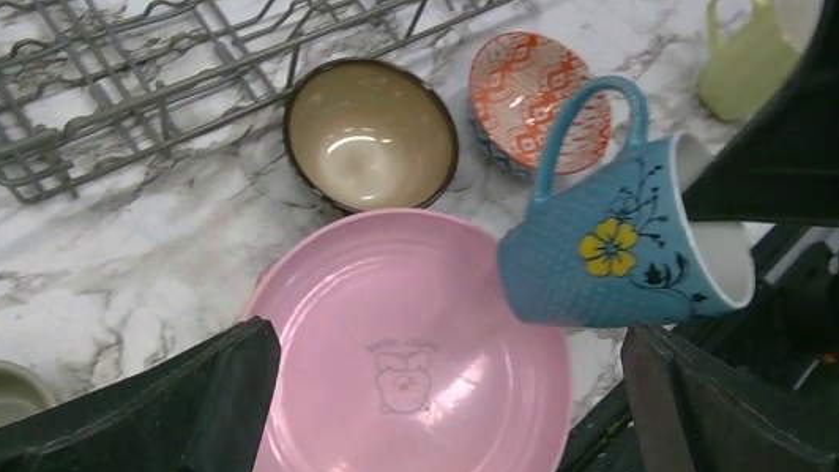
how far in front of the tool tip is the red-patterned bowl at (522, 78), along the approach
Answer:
35.0 centimetres
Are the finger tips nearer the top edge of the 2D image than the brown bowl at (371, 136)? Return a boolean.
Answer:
false
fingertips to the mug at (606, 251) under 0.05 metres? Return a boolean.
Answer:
false
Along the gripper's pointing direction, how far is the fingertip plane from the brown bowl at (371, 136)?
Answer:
26.6 centimetres
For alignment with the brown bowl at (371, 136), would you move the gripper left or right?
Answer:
left
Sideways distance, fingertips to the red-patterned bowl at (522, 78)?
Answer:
right 4.4 centimetres
